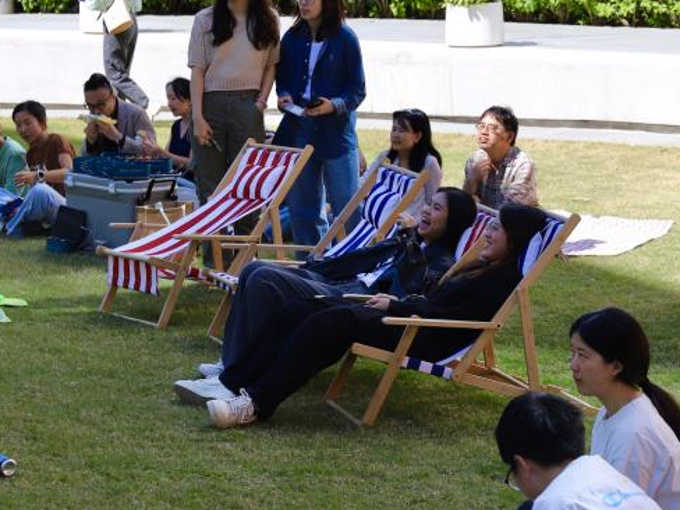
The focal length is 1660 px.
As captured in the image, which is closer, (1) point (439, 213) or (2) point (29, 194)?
(1) point (439, 213)

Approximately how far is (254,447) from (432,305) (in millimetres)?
915

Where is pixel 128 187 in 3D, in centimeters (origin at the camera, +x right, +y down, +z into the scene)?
(-123, -40, 980)

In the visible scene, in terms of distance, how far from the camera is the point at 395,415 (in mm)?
6734

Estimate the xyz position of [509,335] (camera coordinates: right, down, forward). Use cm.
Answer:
(82, 39, 800)

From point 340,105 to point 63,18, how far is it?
11.0 m

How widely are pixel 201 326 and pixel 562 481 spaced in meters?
4.92

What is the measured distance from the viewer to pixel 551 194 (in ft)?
37.2

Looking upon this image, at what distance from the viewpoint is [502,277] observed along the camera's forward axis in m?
6.63

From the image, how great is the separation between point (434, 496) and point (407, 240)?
5.83 feet

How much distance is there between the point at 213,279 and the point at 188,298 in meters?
0.93

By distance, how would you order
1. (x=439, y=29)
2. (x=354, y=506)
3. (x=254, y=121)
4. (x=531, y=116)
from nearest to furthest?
(x=354, y=506), (x=254, y=121), (x=531, y=116), (x=439, y=29)

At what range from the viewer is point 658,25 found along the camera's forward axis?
662 inches

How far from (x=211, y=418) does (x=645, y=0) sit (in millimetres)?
11118

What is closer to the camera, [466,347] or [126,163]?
[466,347]

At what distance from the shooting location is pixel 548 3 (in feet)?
56.6

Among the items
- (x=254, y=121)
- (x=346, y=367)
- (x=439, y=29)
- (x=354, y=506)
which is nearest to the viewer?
(x=354, y=506)

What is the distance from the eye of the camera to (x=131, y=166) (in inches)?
392

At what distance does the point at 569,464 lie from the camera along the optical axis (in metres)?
3.59

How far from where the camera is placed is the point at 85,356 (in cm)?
767

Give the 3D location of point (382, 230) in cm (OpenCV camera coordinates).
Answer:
(20, -12, 787)

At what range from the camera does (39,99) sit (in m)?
16.2

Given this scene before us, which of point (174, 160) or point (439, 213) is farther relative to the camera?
point (174, 160)
